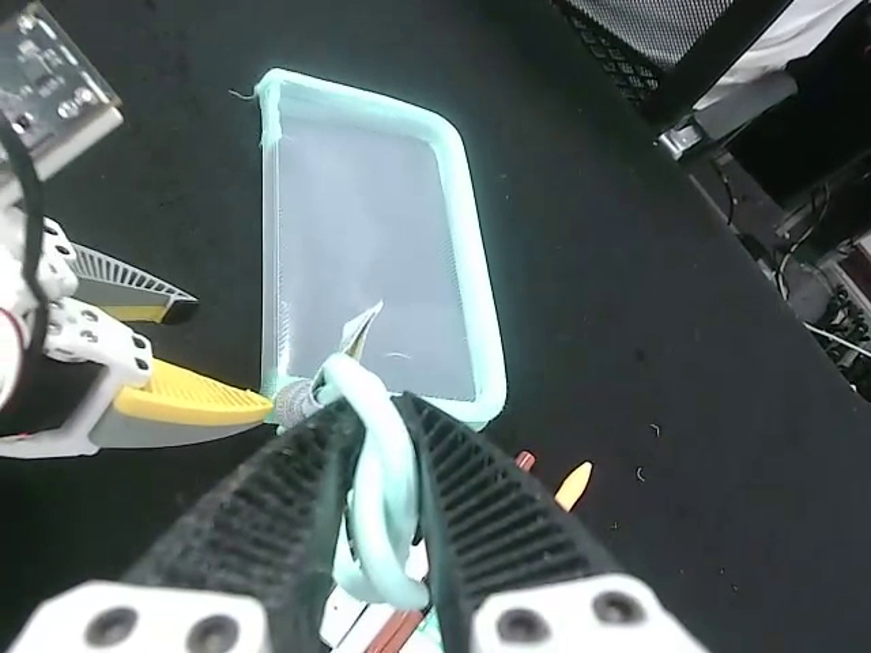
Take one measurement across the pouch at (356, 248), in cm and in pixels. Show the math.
Actual size ~ 13.0 cm
Edge pixels: (262, 251), (483, 246)
Size in pixels = sqrt((483 - 262)**2 + (251 - 246)**2) = 221 px
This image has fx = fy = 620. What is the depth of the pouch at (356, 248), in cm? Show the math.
Depth = focal length * actual size / size in pixels = 620 * 13.0 / 221 = 36.5 cm
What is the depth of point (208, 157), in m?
0.350
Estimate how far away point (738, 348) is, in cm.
41.4
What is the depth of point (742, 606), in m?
0.347
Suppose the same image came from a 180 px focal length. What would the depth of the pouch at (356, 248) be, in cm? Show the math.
Depth = focal length * actual size / size in pixels = 180 * 13.0 / 221 = 10.6 cm
